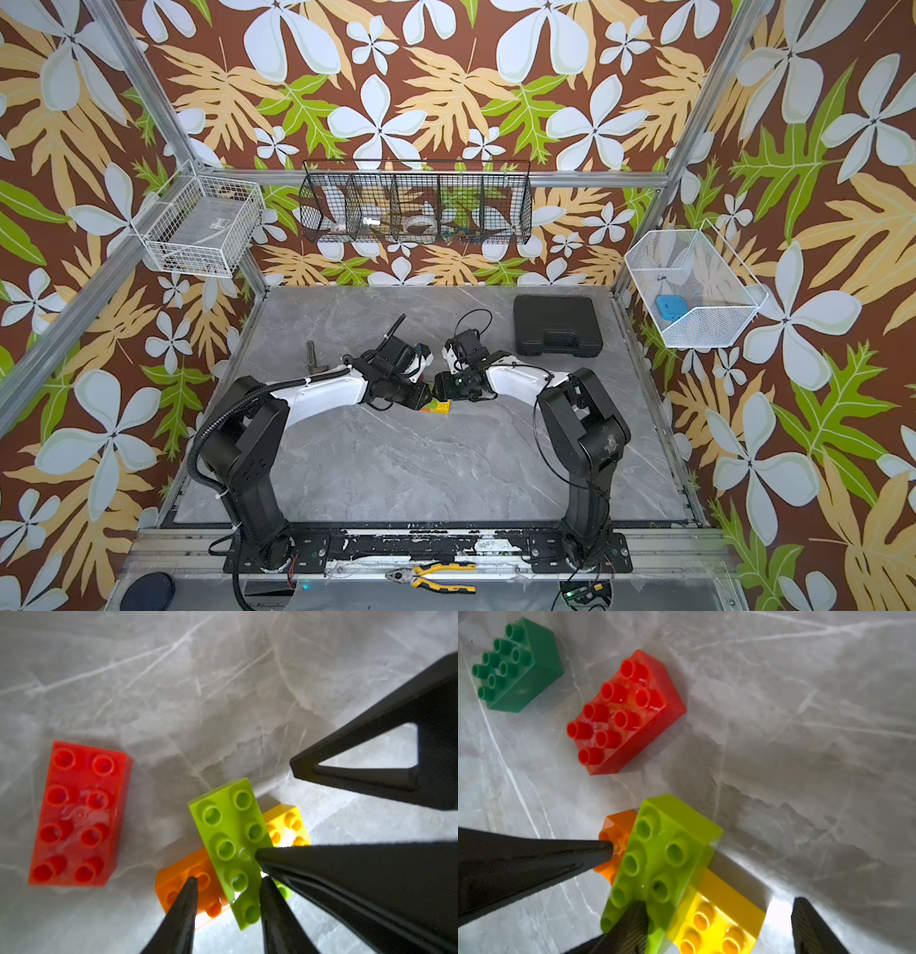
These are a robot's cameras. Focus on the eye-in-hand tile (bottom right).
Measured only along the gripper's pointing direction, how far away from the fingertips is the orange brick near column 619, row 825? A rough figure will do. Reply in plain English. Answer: 43 mm or so.
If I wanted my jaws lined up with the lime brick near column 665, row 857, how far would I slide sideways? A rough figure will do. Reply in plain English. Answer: 19 mm left, roughly.
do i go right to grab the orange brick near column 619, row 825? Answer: No
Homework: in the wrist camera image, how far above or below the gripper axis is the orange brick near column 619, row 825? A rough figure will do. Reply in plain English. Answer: 8 mm up in the tool frame.
